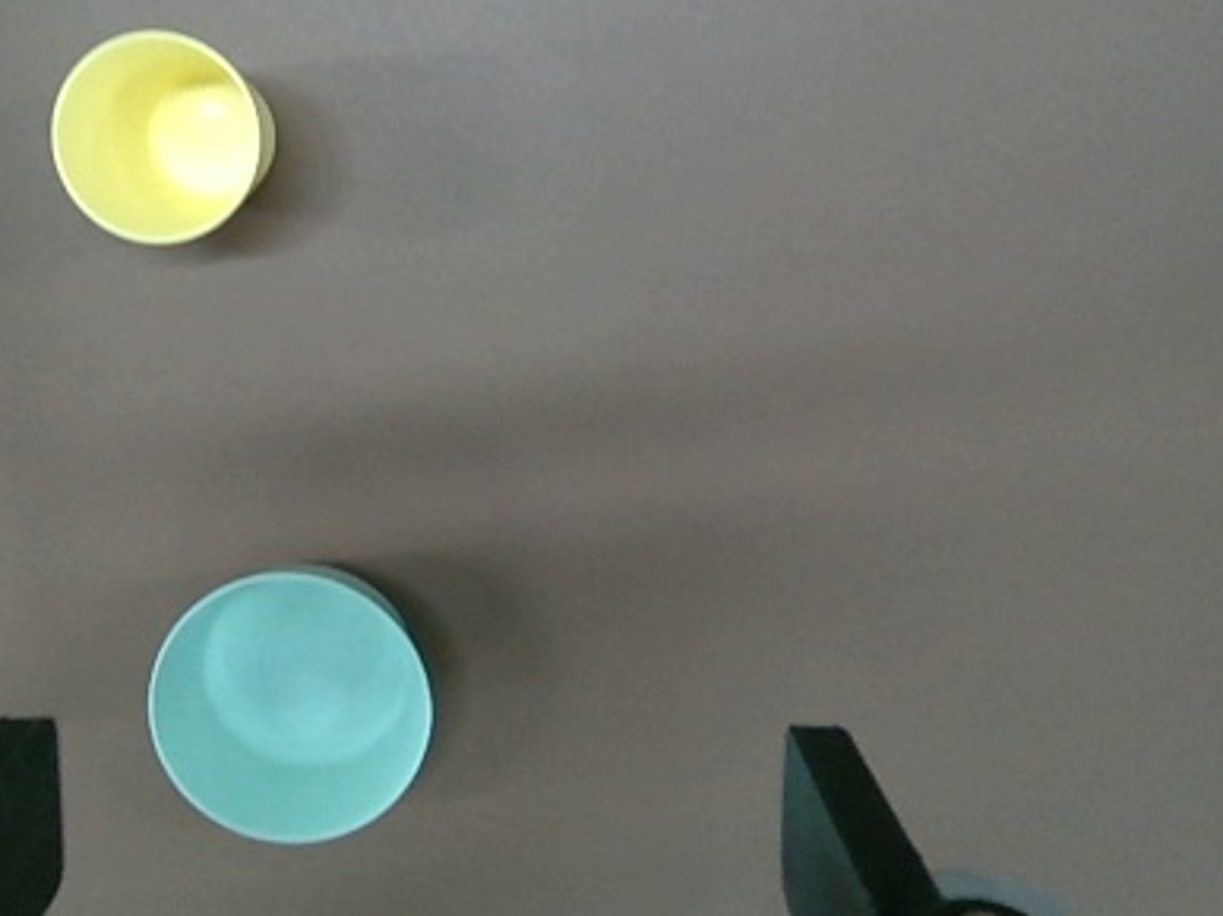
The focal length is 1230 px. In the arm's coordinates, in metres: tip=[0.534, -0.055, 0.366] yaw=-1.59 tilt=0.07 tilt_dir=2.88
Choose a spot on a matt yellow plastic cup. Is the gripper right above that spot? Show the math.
Matt yellow plastic cup: pixel (162, 134)
Spot straight below the gripper: (497, 290)
Offset right in the image ~ -0.138 m
Offset up in the image ~ 0.070 m
Image right, in the arm's axes = (cos(yaw), sin(yaw)) = (cos(-1.59), sin(-1.59)) = (-0.019, -1.000)
Image up, in the arm's axes = (-sin(yaw), cos(yaw)) = (1.000, -0.019)
Move = offset right * image right + offset up * image up = -0.138 * (-0.019, -1.000) + 0.070 * (1.000, -0.019) = (0.073, 0.137) m
Target = tip + move = (0.534, -0.055) + (0.073, 0.137) = (0.607, 0.082) m
Length of the move = sqrt(0.073**2 + 0.137**2) = 0.155 m
Lined up (within 0.02 m)? 0.155 >= 0.02, so no
